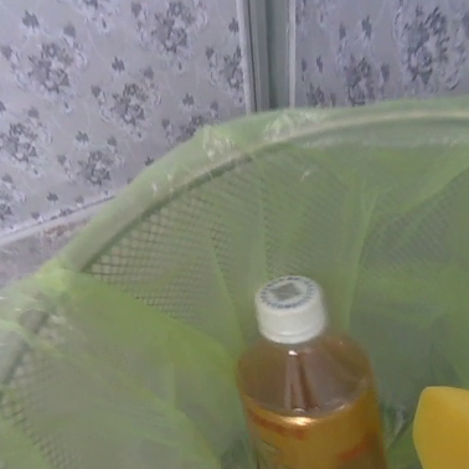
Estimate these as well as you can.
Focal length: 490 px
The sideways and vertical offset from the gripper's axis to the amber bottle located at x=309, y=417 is 5.5 cm to the right and 10.6 cm down.
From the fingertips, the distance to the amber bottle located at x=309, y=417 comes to 15.5 cm.
